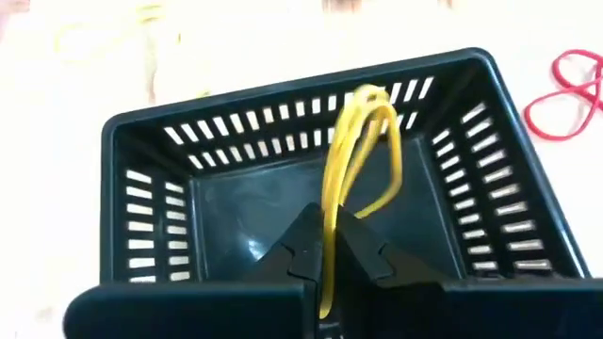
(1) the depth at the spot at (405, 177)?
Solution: 0.160 m
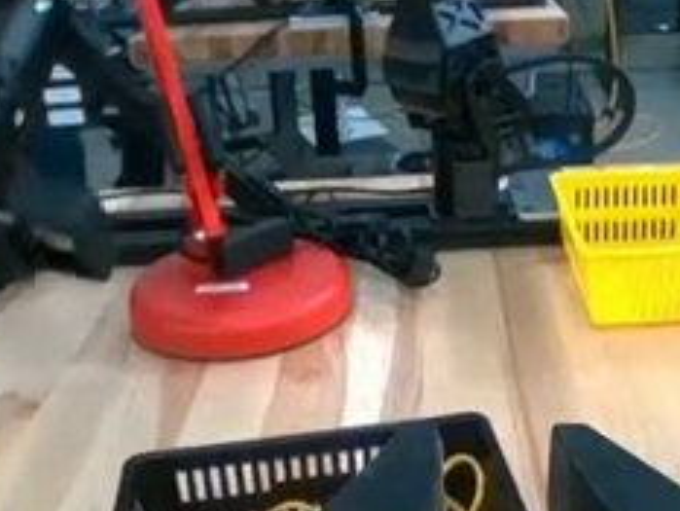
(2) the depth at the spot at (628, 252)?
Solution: 0.561 m
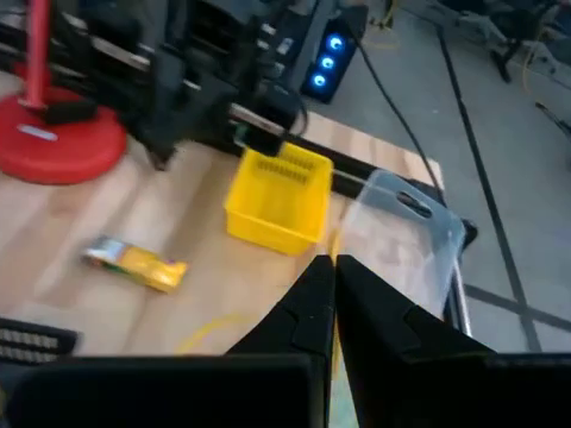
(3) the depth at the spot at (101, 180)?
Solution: 0.464 m
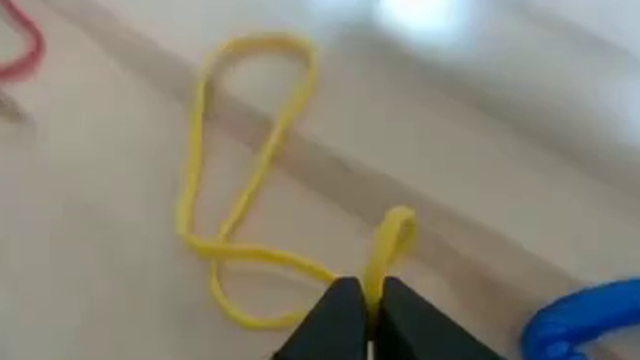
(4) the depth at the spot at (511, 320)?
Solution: 0.147 m
